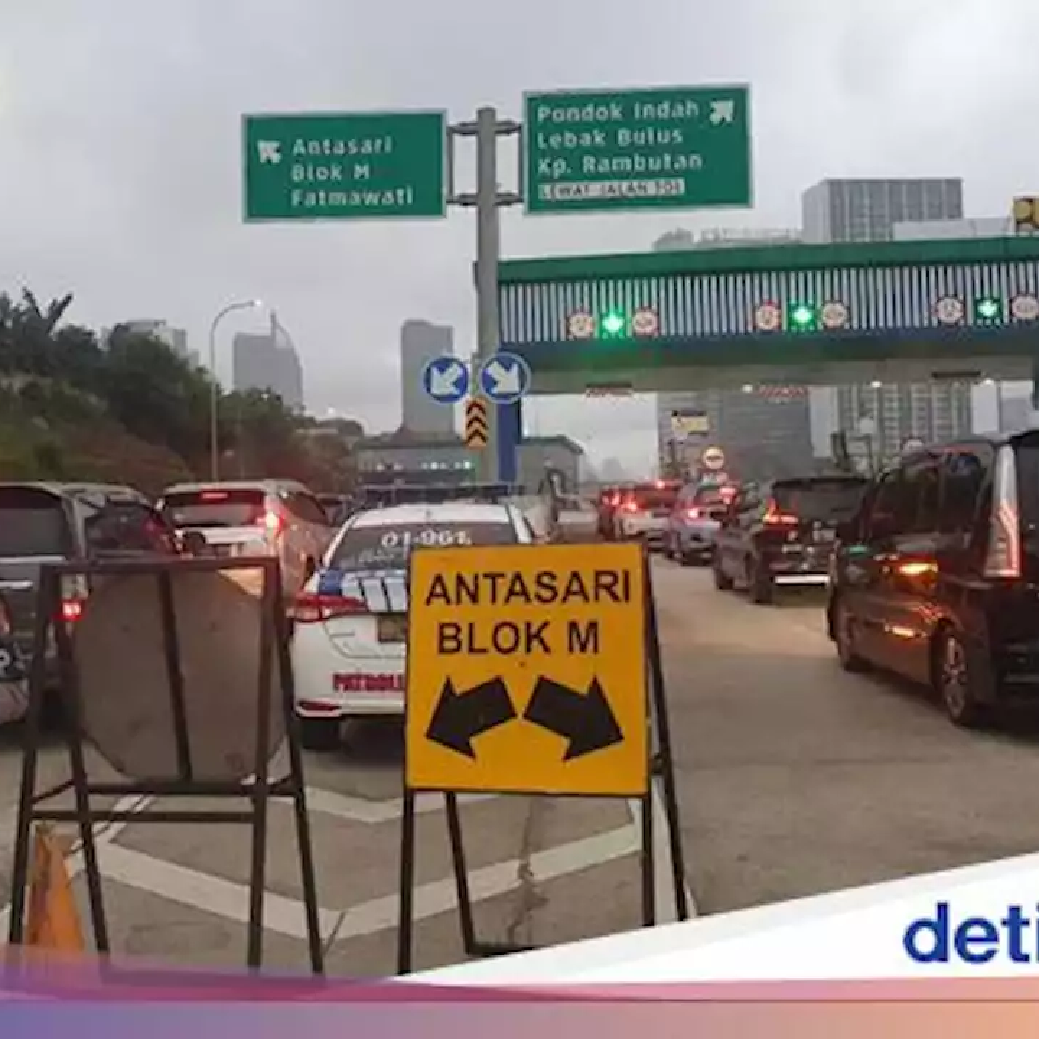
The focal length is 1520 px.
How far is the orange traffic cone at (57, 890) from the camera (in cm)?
391.2
